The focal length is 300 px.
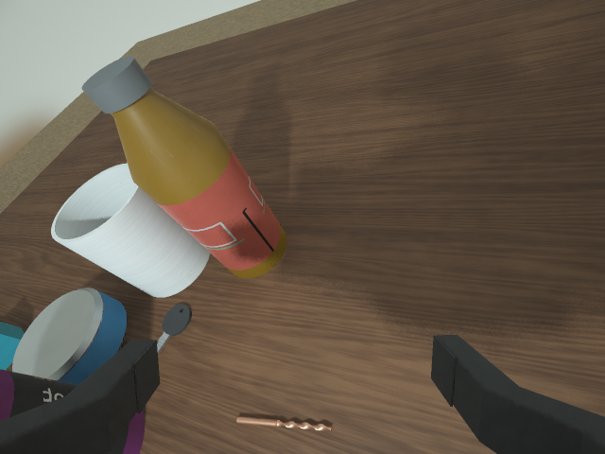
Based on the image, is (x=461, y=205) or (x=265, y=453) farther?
(x=461, y=205)

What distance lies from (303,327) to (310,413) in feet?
0.175

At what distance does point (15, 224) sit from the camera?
1.554ft

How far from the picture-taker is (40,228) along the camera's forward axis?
1.441 feet

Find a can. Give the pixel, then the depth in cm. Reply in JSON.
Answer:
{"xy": [72, 337], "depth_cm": 23.9}

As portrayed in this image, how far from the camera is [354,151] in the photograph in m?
0.310

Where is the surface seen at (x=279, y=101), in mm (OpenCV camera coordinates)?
(-33, -178, 425)

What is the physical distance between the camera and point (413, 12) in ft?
1.471

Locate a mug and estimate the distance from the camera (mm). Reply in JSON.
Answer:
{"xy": [129, 235], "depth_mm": 220}

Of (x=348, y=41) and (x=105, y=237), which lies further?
(x=348, y=41)

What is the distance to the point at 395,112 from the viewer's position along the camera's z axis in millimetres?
326

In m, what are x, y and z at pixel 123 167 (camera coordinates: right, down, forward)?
(-0.151, -0.050, 0.252)

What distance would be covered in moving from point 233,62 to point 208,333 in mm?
524

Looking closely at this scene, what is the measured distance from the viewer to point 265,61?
0.525 m

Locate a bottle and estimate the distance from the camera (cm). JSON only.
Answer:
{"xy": [189, 170], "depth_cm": 17.0}

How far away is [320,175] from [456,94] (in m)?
0.165

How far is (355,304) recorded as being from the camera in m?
0.214

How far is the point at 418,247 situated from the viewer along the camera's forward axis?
22.4 cm

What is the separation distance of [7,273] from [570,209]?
0.609 metres

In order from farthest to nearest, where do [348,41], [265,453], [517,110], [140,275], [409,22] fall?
[348,41], [409,22], [517,110], [140,275], [265,453]

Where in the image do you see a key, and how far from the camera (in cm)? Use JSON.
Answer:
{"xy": [174, 323], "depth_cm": 25.3}
